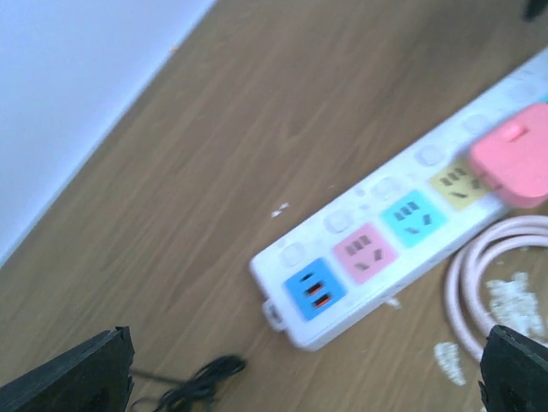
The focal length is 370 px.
Looking at the image, is the white plastic power strip situated on the gripper's left or right? Answer in JSON.
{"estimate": "right"}
gripper pushed 10 cm where it points... still short of the white plastic power strip? Answer in JSON.
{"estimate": true}
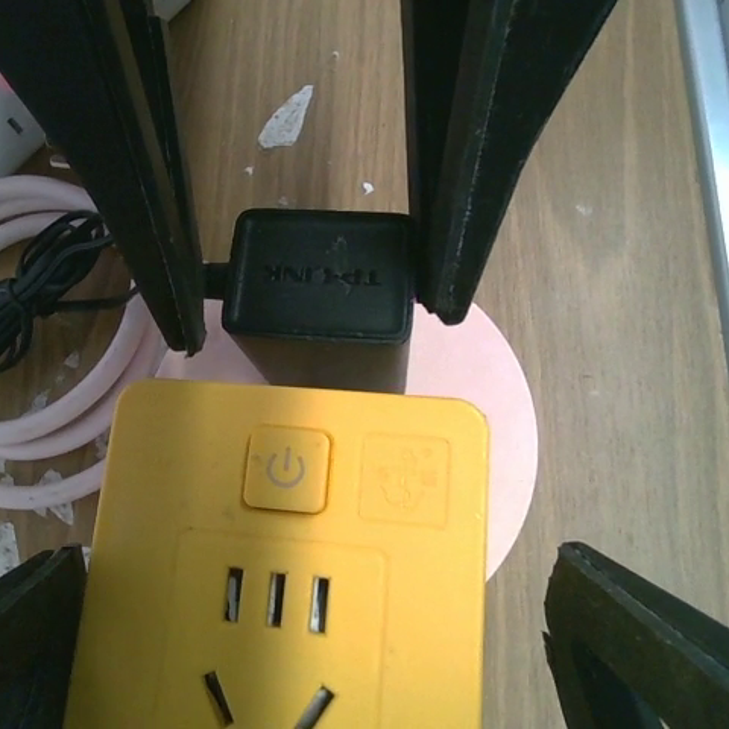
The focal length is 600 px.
gripper pushed 5 cm where it points... still short of the black adapter? Answer in JSON.
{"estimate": false}
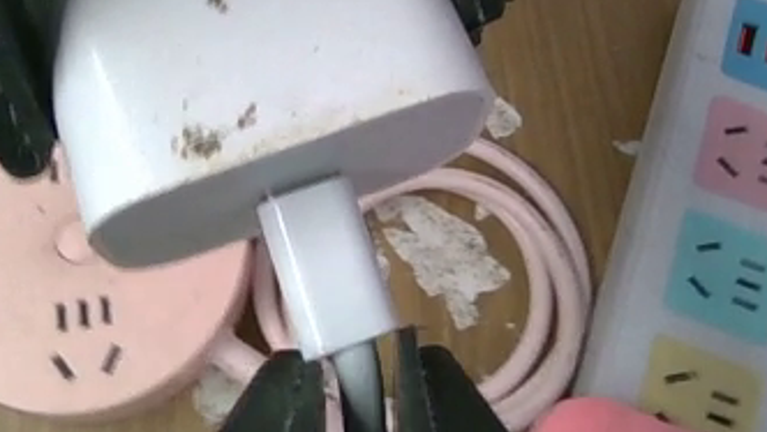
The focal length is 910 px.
gripper pushed 18 cm where it points... still short of the white socket strip? Answer in JSON.
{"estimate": false}
